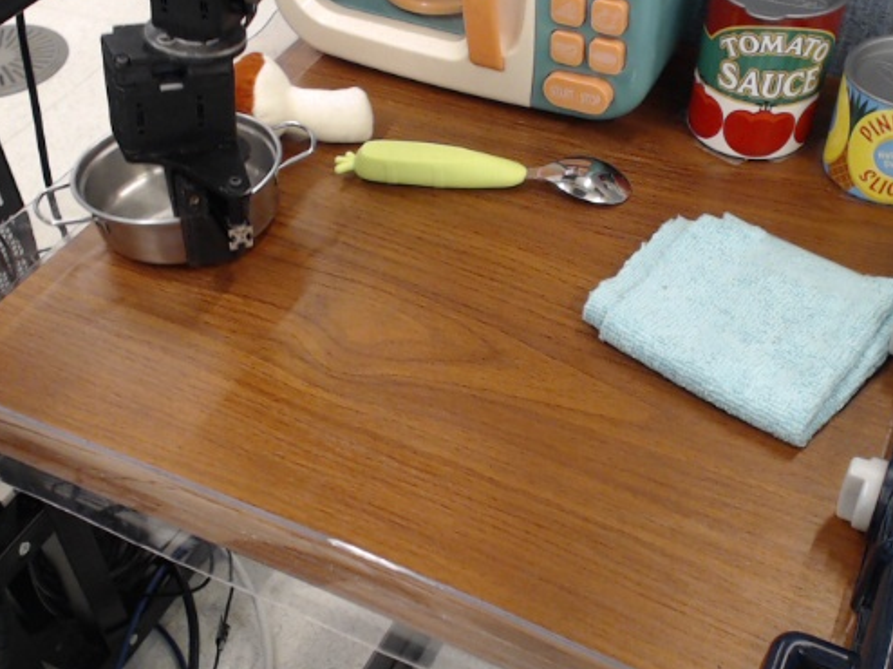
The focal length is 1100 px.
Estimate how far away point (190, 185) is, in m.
0.463
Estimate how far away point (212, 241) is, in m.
0.494
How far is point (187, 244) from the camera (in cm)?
51.0
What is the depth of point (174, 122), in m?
0.445
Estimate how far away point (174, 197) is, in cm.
49.2
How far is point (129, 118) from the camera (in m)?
0.435
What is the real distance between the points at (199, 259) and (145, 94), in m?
0.084
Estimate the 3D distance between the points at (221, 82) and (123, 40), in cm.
4.0
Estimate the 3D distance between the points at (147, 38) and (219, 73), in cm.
3.0
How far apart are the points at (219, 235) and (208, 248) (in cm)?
0.8
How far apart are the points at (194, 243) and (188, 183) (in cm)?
3.0
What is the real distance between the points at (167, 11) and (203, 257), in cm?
11.1
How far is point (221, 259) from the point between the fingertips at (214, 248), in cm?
1.2
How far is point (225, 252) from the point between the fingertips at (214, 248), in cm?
1.3
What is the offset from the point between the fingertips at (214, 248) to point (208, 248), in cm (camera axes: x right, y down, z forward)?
0.2, 0.2, -1.6
